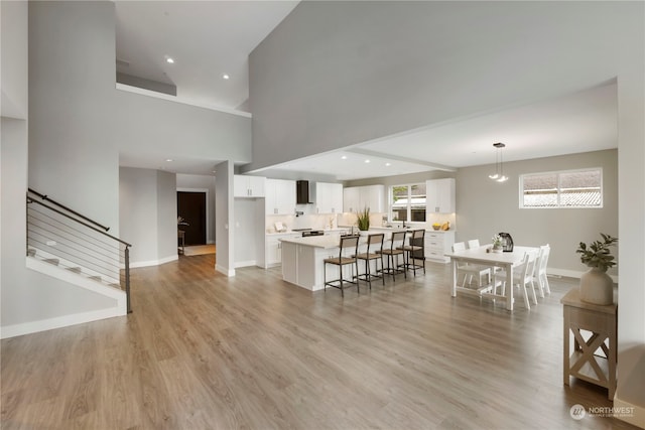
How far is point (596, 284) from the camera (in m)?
2.32
